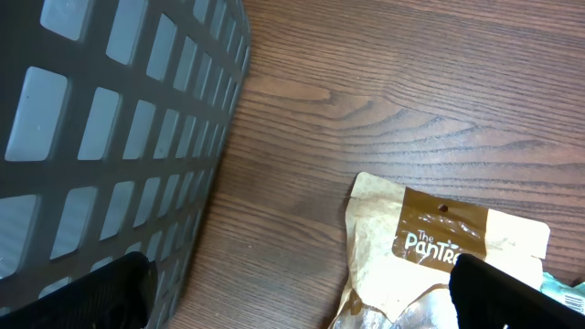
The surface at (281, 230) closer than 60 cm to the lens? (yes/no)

Yes

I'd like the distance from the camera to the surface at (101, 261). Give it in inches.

~5.4 in

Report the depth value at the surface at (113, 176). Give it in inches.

~5.1 in

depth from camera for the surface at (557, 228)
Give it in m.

~0.250 m

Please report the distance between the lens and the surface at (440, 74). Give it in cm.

~26.3 cm

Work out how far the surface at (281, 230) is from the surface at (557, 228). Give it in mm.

~239 mm

